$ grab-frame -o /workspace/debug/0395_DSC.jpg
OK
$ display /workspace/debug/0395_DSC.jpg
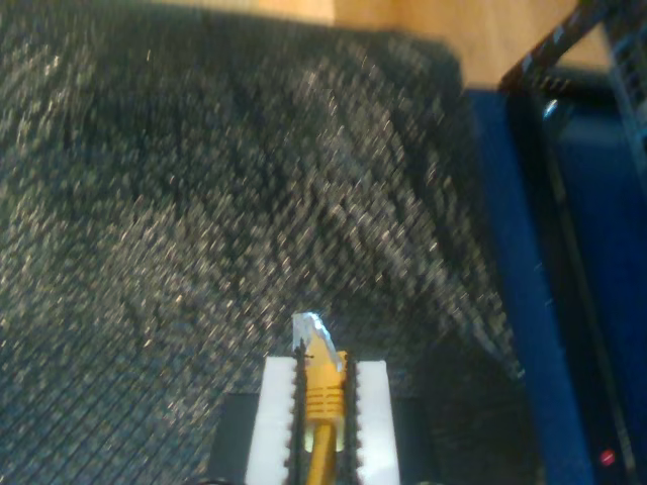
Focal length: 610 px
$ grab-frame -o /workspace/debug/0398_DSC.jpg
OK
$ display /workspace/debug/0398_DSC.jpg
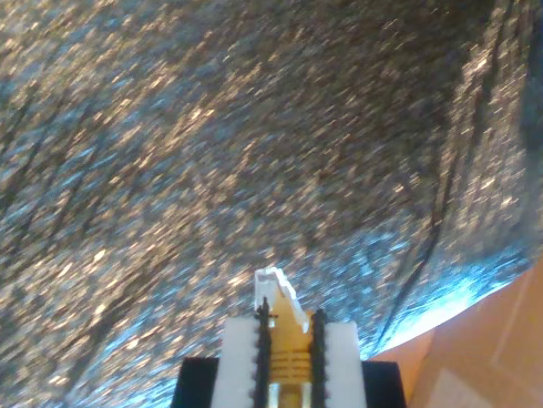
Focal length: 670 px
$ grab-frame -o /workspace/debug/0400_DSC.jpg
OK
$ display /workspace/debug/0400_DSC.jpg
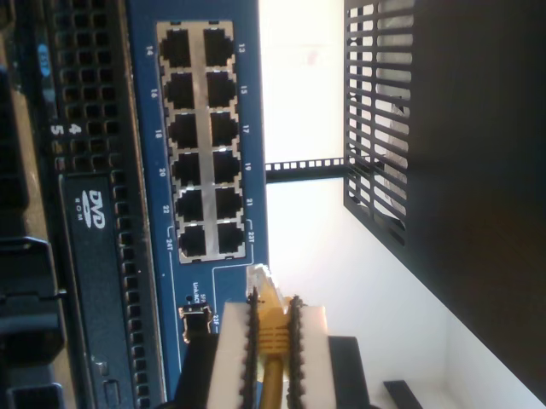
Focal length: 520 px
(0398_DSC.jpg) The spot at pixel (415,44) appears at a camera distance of 27.6 centimeters.
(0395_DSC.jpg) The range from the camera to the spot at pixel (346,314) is 43.5 centimeters.
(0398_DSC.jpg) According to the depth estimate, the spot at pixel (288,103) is 25.7 centimeters from the camera.
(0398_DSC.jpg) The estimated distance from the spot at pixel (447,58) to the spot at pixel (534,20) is 5.0 centimeters.
